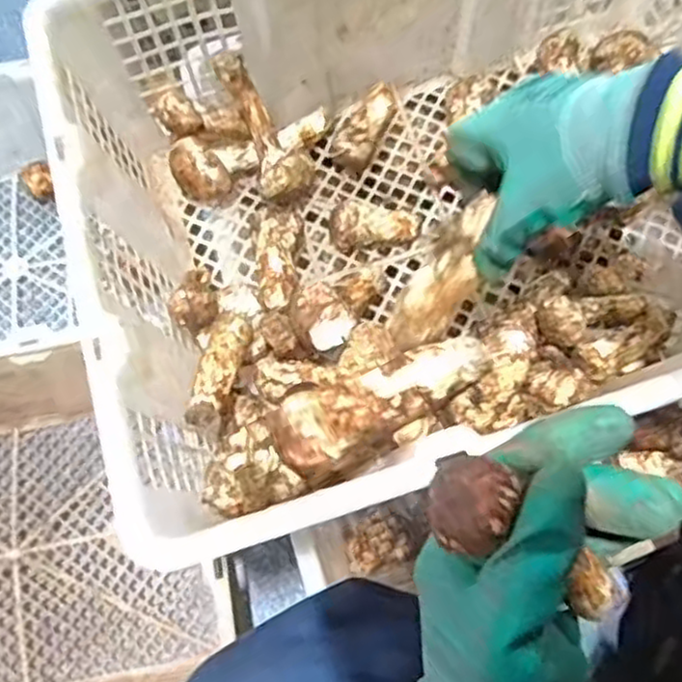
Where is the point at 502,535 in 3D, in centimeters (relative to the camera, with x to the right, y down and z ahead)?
(5.9, 7.1, 26.6)

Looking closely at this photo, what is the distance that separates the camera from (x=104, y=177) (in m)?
0.430

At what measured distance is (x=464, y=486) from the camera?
27.3 cm

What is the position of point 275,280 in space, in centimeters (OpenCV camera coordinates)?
(-4.4, -4.1, 48.7)

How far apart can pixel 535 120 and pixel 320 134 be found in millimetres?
243

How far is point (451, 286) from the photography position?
1.408 feet

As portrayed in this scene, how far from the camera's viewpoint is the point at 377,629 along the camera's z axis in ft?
1.249

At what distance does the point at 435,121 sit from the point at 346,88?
7.6 centimetres

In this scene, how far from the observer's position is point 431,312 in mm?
448

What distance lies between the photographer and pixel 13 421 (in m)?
0.852

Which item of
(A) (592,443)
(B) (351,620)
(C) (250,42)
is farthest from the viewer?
(C) (250,42)

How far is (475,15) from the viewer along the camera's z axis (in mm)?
541

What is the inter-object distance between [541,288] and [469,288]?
97 millimetres

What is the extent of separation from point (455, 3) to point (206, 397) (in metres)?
0.342

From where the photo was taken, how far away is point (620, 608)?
0.761 meters

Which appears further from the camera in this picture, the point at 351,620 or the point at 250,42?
the point at 250,42

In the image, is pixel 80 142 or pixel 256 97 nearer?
pixel 80 142

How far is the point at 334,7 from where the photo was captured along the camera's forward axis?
1.629ft

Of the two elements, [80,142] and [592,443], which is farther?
[80,142]

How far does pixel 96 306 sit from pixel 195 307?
111 millimetres

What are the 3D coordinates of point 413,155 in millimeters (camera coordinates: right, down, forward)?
(58, -148, 572)

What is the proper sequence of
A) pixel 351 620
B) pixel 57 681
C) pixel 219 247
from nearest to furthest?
pixel 351 620 < pixel 219 247 < pixel 57 681

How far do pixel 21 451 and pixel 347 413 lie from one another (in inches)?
21.79
